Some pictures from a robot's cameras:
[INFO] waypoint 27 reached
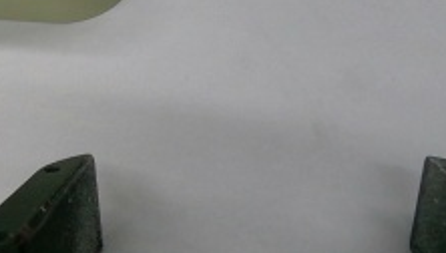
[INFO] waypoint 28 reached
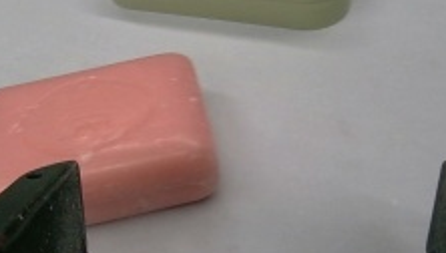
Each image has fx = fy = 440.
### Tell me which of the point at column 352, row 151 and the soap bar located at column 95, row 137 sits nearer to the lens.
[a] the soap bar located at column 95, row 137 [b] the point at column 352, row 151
a

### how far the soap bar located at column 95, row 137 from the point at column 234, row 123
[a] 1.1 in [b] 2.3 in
b

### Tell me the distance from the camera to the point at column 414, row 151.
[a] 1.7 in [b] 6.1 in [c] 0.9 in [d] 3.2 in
b

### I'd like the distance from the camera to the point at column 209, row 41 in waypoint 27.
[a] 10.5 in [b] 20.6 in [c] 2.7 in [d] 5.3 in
d

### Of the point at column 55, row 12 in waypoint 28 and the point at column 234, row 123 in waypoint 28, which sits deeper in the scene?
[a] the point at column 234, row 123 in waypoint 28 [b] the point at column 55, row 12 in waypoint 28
b

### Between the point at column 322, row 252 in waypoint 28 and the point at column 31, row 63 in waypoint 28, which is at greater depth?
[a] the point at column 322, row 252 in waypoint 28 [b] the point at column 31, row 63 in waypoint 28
b

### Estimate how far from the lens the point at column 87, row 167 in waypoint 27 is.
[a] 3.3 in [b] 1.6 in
a

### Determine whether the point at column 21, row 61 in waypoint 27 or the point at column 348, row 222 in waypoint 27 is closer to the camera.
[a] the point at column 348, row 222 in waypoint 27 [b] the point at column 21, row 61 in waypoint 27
a

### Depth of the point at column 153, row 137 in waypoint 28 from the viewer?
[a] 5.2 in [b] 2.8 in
a

